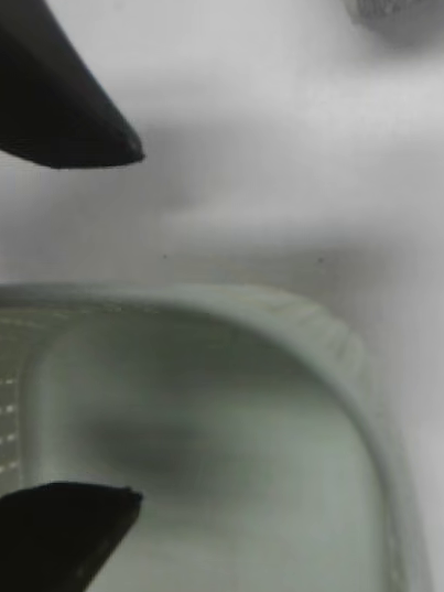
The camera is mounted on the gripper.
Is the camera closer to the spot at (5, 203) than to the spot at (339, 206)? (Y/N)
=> N
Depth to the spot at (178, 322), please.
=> Roughly 17.2 cm
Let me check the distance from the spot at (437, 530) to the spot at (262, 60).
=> Roughly 14.6 cm
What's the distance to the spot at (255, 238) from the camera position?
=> Roughly 16.4 cm
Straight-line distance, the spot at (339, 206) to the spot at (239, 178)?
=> Roughly 3.1 cm
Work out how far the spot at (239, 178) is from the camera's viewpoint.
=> Roughly 16.3 cm
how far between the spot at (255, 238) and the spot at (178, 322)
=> Roughly 3.6 cm
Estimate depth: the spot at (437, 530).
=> Roughly 15.8 cm
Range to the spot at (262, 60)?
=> Roughly 15.6 cm
